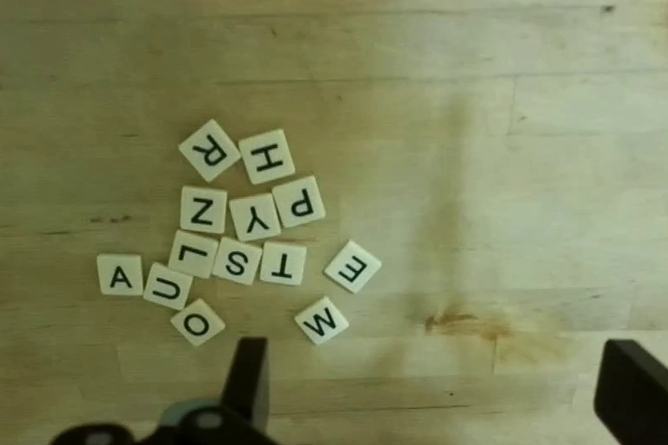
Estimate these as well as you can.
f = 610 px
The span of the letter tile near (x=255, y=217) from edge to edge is 18 millimeters.
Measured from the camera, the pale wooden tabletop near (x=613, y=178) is 255 millimeters away.
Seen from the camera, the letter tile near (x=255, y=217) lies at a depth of 258 millimeters.
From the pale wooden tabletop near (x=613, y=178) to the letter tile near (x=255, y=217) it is 149 millimeters.
